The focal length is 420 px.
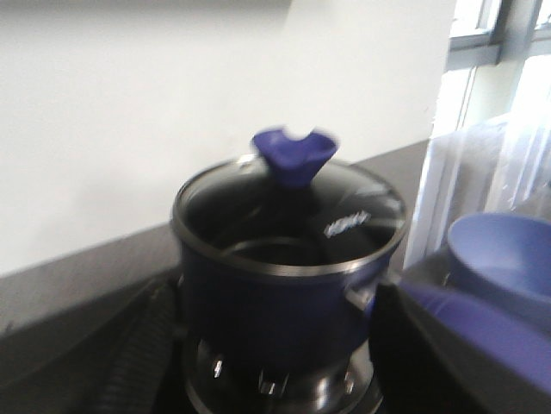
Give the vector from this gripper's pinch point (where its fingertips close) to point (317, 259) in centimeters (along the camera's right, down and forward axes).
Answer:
(2.4, 0.7, 12.9)

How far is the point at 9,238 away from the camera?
447 millimetres

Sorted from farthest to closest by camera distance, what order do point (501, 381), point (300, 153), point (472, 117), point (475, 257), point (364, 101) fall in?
point (472, 117), point (364, 101), point (475, 257), point (300, 153), point (501, 381)

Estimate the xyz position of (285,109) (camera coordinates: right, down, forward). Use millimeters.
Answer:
(13, -115, 608)

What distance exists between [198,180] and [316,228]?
11.3 cm

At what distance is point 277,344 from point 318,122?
1.465 feet

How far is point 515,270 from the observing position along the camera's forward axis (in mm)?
463

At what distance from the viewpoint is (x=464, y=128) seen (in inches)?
36.43

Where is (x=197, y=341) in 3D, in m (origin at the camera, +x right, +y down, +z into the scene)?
(-0.068, 0.132, 0.372)

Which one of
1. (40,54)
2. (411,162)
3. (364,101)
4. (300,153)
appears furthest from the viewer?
(411,162)

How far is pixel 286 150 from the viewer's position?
11.77 inches

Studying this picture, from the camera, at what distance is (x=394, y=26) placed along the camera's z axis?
2.225 feet

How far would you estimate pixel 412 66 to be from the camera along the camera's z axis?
0.746 meters

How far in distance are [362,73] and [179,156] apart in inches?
12.86

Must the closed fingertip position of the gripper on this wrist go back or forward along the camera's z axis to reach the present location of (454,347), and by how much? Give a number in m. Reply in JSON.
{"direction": "back", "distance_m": 0.035}

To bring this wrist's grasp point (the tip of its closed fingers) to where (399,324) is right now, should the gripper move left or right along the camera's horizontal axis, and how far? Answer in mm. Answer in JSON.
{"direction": "right", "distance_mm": 28}

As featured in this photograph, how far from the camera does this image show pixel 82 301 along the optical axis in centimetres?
42.5

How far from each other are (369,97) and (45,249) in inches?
20.56

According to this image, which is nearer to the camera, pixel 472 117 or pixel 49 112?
pixel 49 112

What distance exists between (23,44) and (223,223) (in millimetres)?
275

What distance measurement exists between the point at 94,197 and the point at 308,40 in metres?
0.346

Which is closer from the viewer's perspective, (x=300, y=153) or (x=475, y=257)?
(x=300, y=153)

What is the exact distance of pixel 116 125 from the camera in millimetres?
469

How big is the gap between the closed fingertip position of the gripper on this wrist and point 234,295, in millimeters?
142

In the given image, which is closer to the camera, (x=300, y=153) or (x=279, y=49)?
(x=300, y=153)

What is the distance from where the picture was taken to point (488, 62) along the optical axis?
147.6 cm

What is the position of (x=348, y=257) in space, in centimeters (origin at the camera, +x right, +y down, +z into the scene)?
(4.2, 4.0, 24.8)
